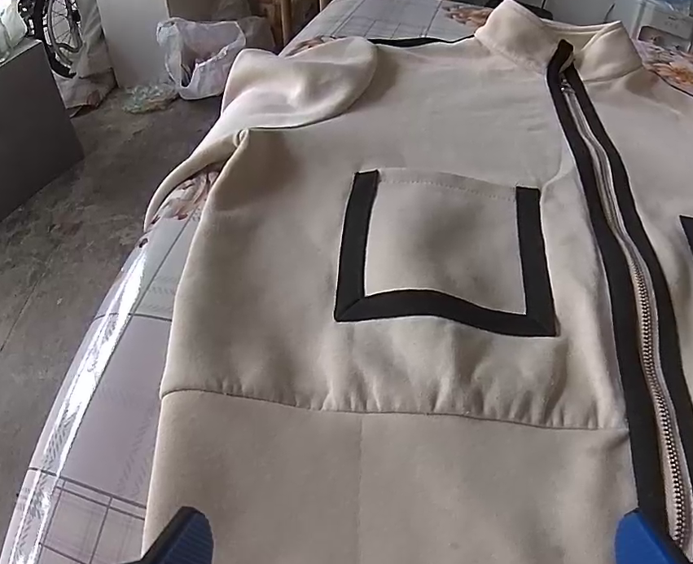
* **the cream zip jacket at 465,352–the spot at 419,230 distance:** 77 millimeters
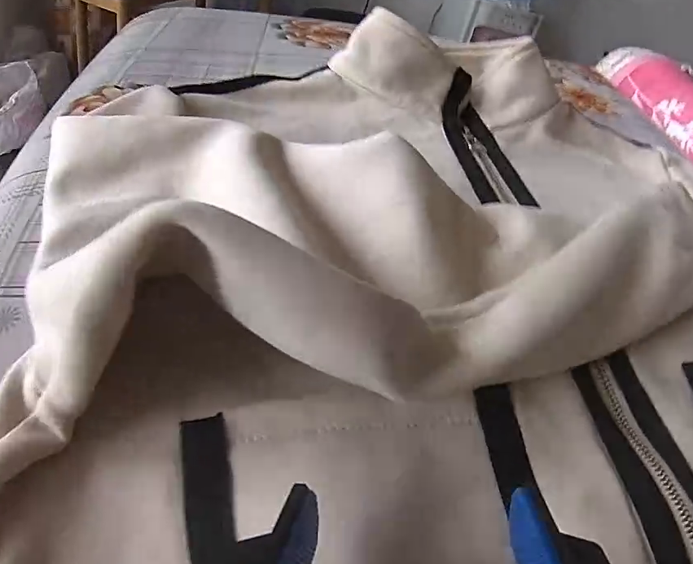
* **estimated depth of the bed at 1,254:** 199 millimeters
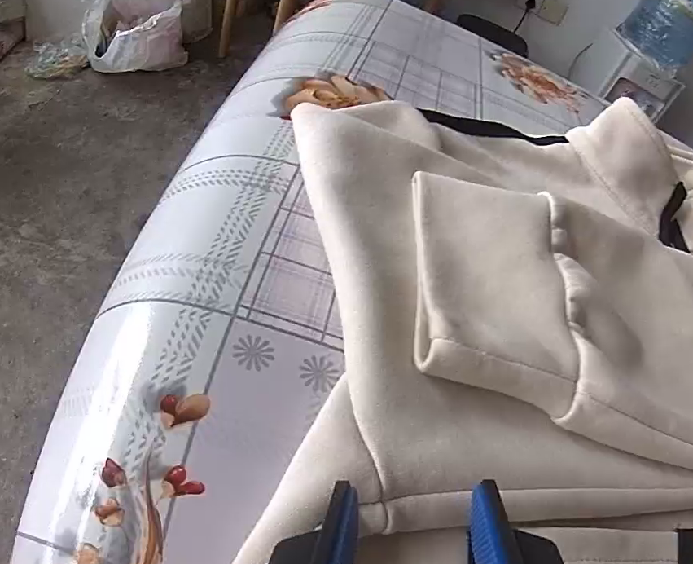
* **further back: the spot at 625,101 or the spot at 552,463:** the spot at 625,101
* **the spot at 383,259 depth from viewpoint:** 193 millimeters
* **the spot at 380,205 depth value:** 215 millimeters
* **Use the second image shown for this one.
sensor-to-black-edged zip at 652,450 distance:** 162 millimeters
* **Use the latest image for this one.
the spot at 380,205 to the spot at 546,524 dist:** 144 millimeters
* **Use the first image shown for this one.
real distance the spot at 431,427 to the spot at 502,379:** 40 millimeters
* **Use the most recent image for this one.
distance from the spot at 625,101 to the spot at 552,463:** 265 millimeters
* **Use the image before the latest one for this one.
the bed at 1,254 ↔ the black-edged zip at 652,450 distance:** 300 millimeters
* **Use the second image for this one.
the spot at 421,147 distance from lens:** 311 millimeters
